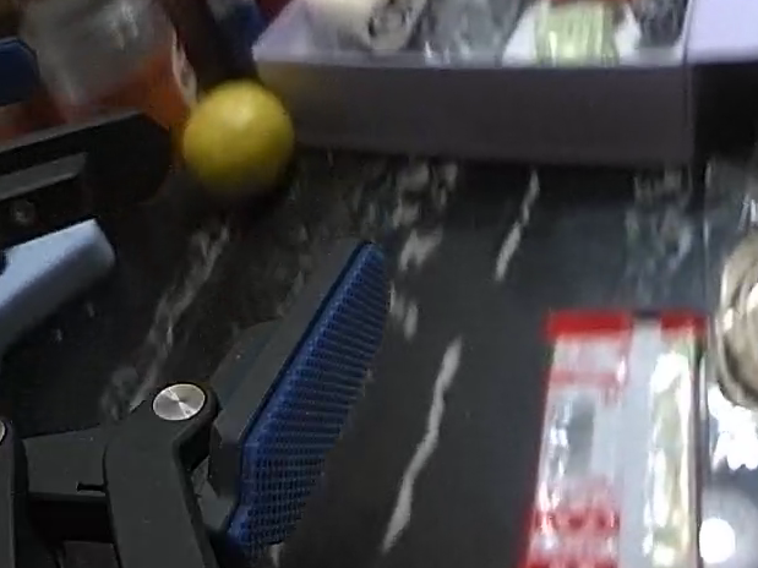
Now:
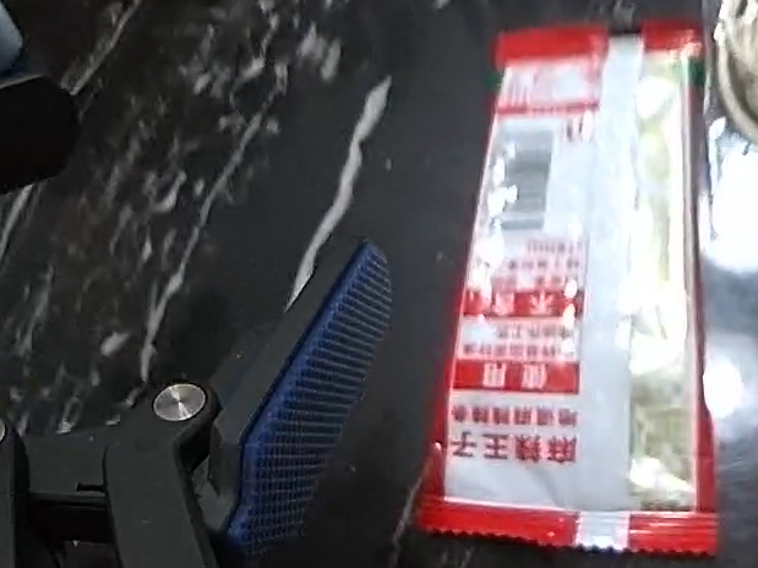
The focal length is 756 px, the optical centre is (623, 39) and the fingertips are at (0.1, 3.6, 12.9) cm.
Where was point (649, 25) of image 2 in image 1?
[665, 310]
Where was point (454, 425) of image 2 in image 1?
out of view
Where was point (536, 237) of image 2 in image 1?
[584, 476]
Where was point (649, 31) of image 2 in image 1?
[665, 315]
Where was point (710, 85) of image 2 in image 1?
[710, 361]
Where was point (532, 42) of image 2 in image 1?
[574, 320]
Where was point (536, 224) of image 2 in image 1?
[584, 467]
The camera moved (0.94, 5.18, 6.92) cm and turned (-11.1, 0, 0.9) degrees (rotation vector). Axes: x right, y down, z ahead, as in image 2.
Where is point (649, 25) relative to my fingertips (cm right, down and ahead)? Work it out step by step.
In image 1: (665, 310)
Lens distortion: too large to triangulate
Estimated depth ≈ 21.4 cm
Right of the camera = (x − centre x) × depth / focal length = (649 − 623) × 21.4 / 756 = 0.7 cm
Down from the camera = (y − centre y) × depth / focal length = (25 − 39) × 21.4 / 756 = -0.4 cm
Offset = (right, down, depth) − fingertips = (0.7, -0.4, 21.4) − (0.1, 3.6, 12.9) = (0.6, -4.0, 8.5) cm
Is that point where the fingertips would close? no
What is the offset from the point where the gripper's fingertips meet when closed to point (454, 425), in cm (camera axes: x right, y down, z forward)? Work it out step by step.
In image 1: out of view, so can't triangulate
Estimated depth ≈ 14.1 cm
Right of the camera ≈ -3.5 cm
Down from the camera ≈ 8.1 cm
Offset = (right, down, depth) − fingertips = (-3.5, 8.1, 14.1) − (0.1, 3.6, 12.9) = (-3.6, 4.5, 1.2) cm
Is that point where the fingertips would close? no
